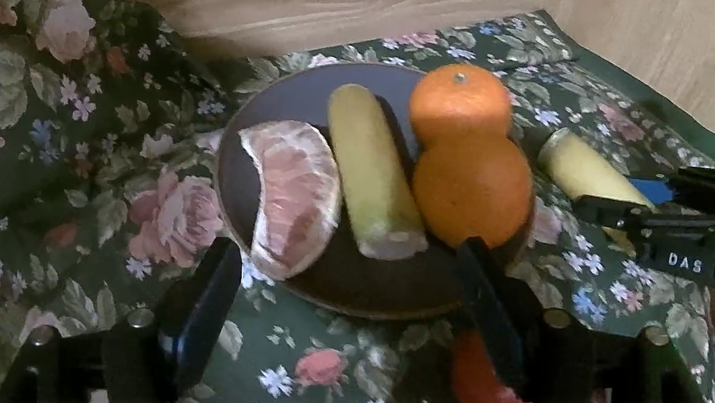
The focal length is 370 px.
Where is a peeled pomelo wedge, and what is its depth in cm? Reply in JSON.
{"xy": [297, 219], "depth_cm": 17.2}
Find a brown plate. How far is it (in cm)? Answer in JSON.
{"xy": [418, 287], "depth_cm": 17.2}
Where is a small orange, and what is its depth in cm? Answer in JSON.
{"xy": [458, 98], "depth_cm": 21.0}
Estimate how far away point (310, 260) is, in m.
0.160
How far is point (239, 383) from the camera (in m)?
0.139
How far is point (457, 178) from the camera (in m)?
0.167
